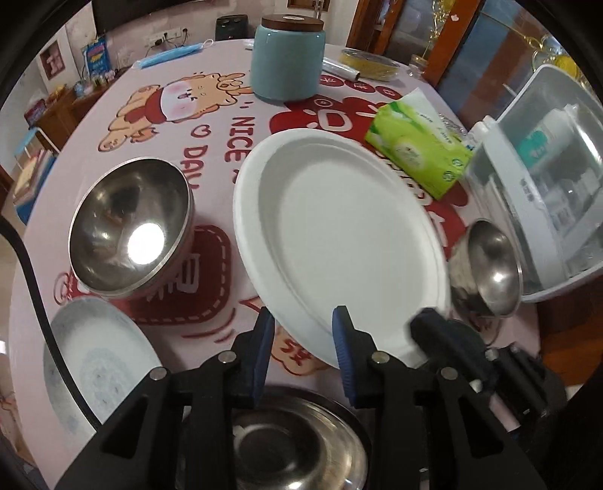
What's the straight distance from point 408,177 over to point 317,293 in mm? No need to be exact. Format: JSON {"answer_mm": 224}
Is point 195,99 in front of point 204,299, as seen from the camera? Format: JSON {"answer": false}
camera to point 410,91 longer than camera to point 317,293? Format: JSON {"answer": true}
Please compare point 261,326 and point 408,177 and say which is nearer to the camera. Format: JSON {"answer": "point 261,326"}
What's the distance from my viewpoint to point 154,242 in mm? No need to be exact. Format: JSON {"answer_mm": 168}
